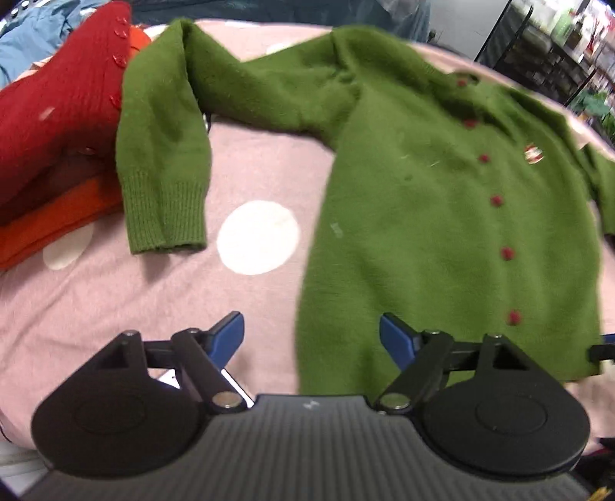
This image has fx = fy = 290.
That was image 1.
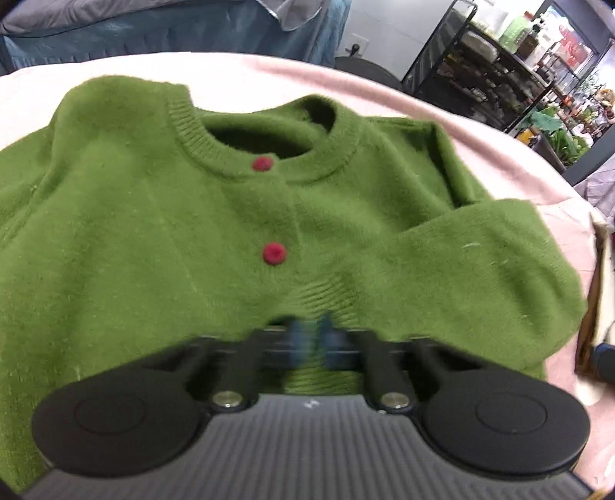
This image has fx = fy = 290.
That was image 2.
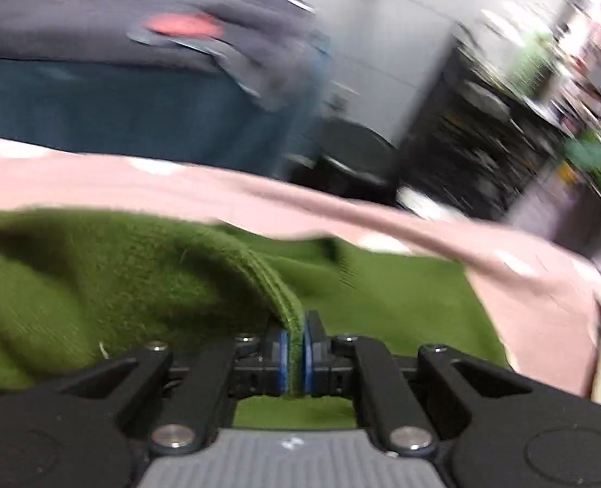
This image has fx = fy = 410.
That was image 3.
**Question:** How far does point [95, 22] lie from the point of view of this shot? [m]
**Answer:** Approx. 0.724 m.

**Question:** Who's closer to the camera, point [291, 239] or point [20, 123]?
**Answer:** Point [291, 239].

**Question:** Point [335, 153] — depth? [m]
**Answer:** Approx. 1.104 m.

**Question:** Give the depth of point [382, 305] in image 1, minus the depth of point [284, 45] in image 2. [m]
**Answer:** -0.367 m.

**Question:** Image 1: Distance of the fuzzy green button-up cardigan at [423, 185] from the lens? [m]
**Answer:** Approx. 0.256 m.

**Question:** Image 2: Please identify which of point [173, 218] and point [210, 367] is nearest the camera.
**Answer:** Point [210, 367].

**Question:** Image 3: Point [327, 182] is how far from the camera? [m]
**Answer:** Approx. 1.108 m.

